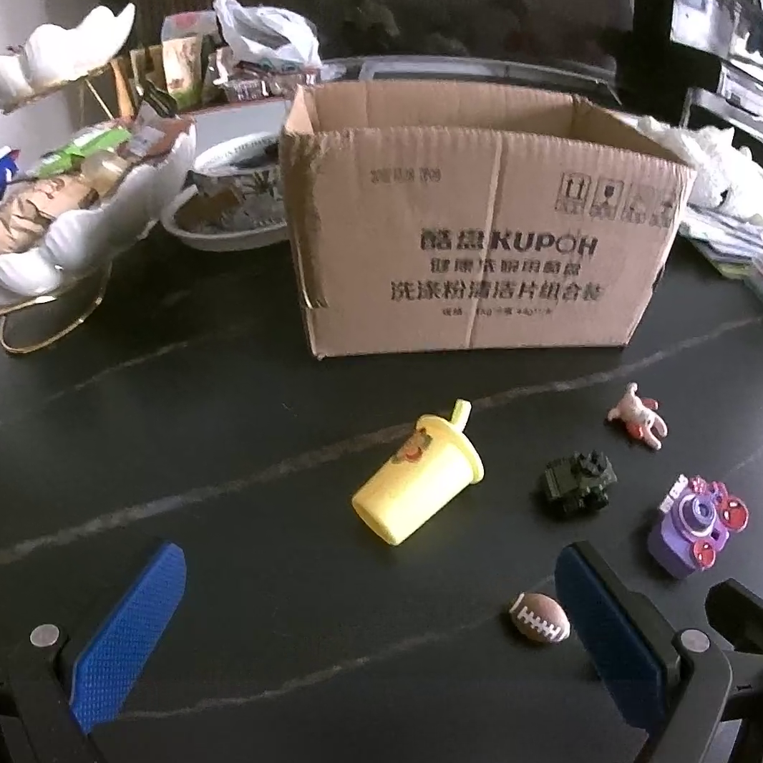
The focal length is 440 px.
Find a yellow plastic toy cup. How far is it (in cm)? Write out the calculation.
Location: (436, 462)
Edge pixels: (362, 518), (465, 436)
Size in pixels = sqrt((465 - 362)**2 + (518 - 436)**2) = 132 px
Actual size ~ 6.0 cm
Distance = focal length * actual size / size in pixels = 440 * 6.0 / 132 = 20.0 cm
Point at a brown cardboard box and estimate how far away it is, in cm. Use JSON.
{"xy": [452, 214], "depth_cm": 20.4}
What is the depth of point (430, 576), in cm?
20.1
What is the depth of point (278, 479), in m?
0.236
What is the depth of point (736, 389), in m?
0.263
